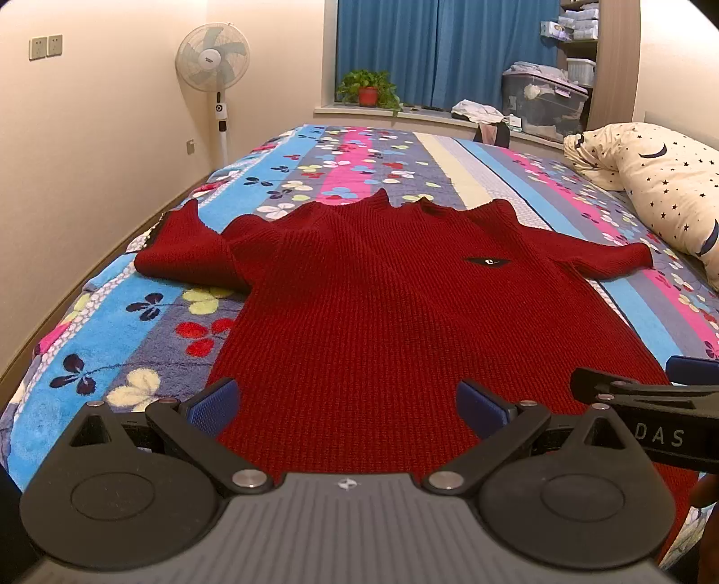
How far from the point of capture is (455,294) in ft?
1.31

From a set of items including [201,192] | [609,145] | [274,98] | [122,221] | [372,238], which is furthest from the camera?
[274,98]

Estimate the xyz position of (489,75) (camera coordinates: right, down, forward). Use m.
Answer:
(1.134, -1.850, 2.116)

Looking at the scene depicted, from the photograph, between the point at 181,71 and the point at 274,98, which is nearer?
the point at 181,71

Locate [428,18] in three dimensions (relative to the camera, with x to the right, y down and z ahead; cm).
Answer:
(61.7, -225.6, 191.1)

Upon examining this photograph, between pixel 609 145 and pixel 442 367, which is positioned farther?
pixel 609 145

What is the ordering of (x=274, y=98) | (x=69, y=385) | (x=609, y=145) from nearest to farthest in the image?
(x=69, y=385) < (x=609, y=145) < (x=274, y=98)

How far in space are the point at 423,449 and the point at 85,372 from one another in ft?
1.13

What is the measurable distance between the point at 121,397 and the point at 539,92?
102.24 inches

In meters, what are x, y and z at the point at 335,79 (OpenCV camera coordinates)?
(-0.121, -1.783, 2.277)

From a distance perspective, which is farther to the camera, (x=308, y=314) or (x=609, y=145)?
(x=609, y=145)

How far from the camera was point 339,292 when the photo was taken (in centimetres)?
37.7

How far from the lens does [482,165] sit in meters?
1.08

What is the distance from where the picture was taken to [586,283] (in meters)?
0.42

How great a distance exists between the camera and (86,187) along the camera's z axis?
104.8cm

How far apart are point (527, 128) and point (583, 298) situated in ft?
7.10

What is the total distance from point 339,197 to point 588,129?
230.2cm

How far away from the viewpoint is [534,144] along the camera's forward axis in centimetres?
188.5

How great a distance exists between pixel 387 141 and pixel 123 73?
1331mm

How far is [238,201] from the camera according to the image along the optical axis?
64.0 centimetres

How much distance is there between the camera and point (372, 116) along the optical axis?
195.2 centimetres

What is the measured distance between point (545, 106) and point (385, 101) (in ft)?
3.80

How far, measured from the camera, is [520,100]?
6.258ft
